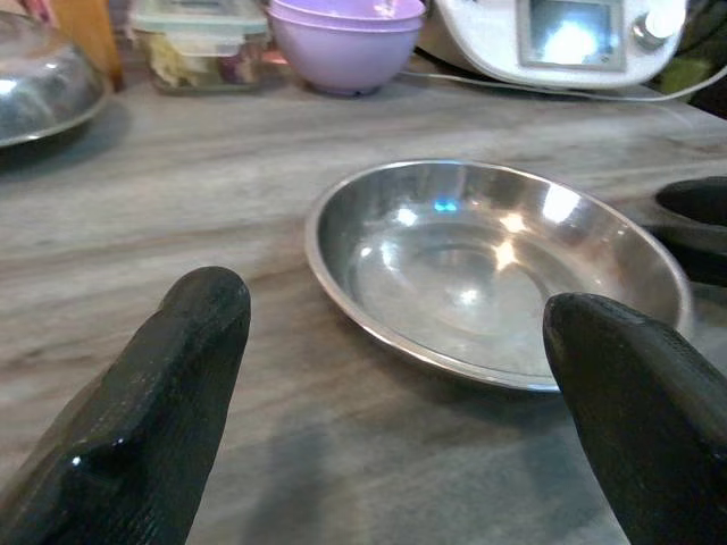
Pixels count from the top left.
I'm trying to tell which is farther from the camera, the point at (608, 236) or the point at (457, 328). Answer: the point at (608, 236)
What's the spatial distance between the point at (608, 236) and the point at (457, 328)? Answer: 3.7 inches
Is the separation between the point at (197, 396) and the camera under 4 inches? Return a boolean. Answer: true
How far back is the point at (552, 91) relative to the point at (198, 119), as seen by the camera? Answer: 4.8 inches
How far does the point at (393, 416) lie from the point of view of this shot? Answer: 6.2 inches
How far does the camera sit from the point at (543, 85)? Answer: 18.2 inches
